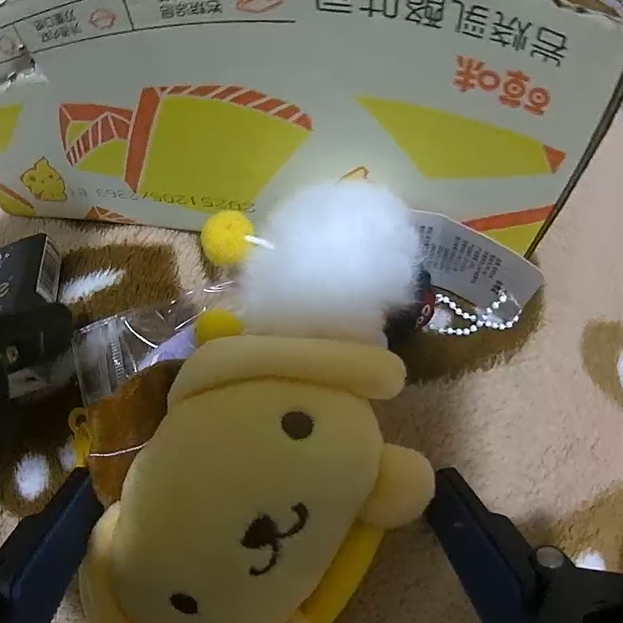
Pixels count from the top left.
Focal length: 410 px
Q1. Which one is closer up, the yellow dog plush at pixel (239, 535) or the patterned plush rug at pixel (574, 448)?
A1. Going with the yellow dog plush.

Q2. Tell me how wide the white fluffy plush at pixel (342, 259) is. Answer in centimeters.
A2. I'd say 4.4 cm.

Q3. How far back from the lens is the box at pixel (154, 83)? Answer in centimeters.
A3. It's 9.4 cm away.

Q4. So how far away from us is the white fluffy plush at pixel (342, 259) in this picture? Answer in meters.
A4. 0.096 m from the camera.

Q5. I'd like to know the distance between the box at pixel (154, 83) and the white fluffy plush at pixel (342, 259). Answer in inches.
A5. Just about 2.9 in.

